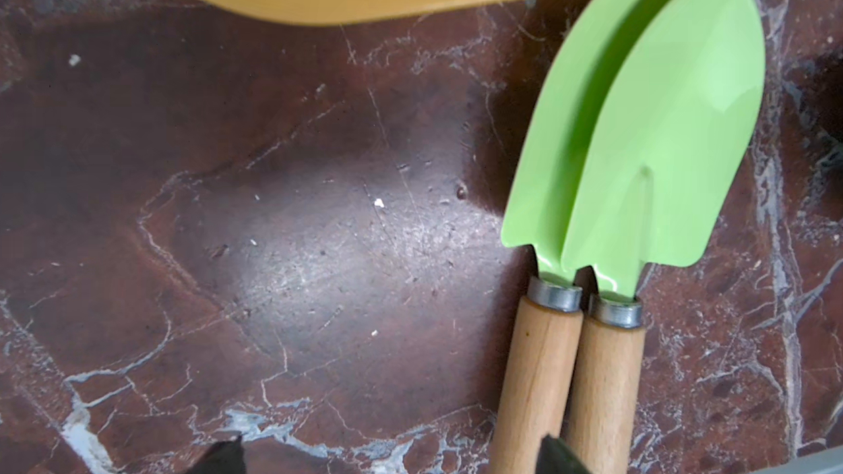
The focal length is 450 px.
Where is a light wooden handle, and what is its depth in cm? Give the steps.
Pixel: (545, 336)
Edges: (499, 409), (561, 422)
Span in pixels = √((561 − 499)² + (422 − 409)²) = 63 px
Physical span ≈ 2.3 cm
Distance = focal length × physical span ÷ span in pixels = 450 × 2.3 ÷ 63 = 16.4 cm
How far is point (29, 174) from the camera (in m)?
0.14
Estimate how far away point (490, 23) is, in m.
0.14
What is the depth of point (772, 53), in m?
0.16
